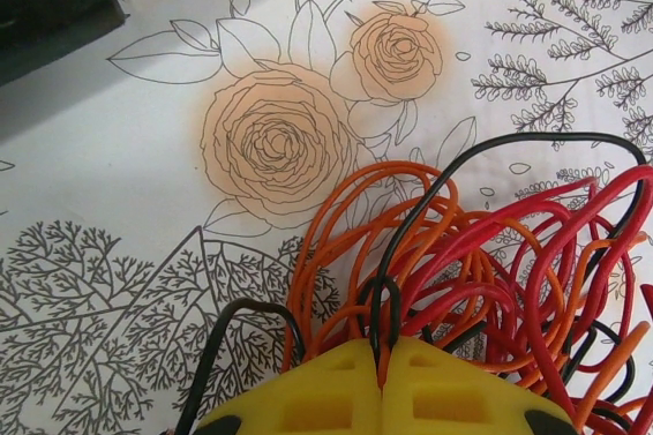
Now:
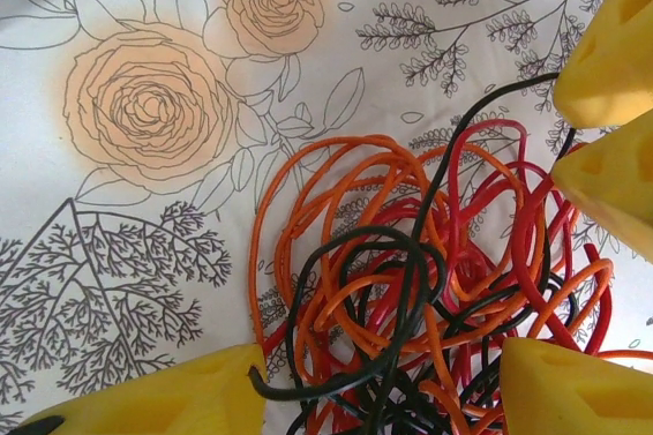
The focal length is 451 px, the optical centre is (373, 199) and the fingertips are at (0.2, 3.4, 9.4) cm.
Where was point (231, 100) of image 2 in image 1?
[351, 142]
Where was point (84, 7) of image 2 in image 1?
[227, 46]
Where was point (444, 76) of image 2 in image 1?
[553, 129]
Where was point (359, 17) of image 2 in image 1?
[475, 67]
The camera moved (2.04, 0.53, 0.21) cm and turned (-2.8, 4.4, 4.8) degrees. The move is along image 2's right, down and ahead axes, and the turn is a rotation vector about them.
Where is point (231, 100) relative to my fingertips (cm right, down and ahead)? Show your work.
Same point in image 1: (351, 142)
Lens distortion: small
Without the rotation = (351, 142) rotated by (2.8, -4.4, -4.8) degrees = (310, 123)
Shift in x = 310 - 231 = 79 px
Pixels from centre = 310 - 373 = -63 px
Depth = (focal length · move right - pixels from centre · move ahead) / shift = (451 · 2.04 - (-63) · 0.21) / 79 = (920.04 - (-13.23)) / 79 = 933.27 / 79 = 11.8 cm
Right of the camera = (x - centre x) · depth / focal length = (231 - 373) · 11.8 / 451 = -3.7 cm
Down from the camera = (y - centre y) · depth / focal length = (100 - 199) · 11.8 / 451 = -2.6 cm
Offset = (right, down, depth) - fingertips = (-3.7, -2.6, 11.8) - (0.2, 3.4, 9.4) = (-3.9, -6.0, 2.4) cm
Between the fingers? no
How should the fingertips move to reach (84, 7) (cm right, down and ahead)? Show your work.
Same point in image 1: (227, 46)
Lens distortion: small
Without the rotation = (227, 46) rotated by (2.8, -4.4, -4.8) degrees = (171, 31)
Shift in x = 171 - 84 = 87 px
Pixels from centre = 171 - 373 = -202 px
Depth = (focal length · move right - pixels from centre · move ahead) / shift = (451 · 2.04 - (-202) · 0.21) / 87 = (920.04 - (-42.42)) / 87 = 962.46 / 87 = 11.1 cm
Right of the camera = (x - centre x) · depth / focal length = (84 - 373) · 11.1 / 451 = -7.1 cm
Down from the camera = (y - centre y) · depth / focal length = (7 - 199) · 11.1 / 451 = -4.7 cm
Offset = (right, down, depth) - fingertips = (-7.1, -4.7, 11.1) - (0.2, 3.4, 9.4) = (-7.3, -8.1, 1.7) cm
Between the fingers? no
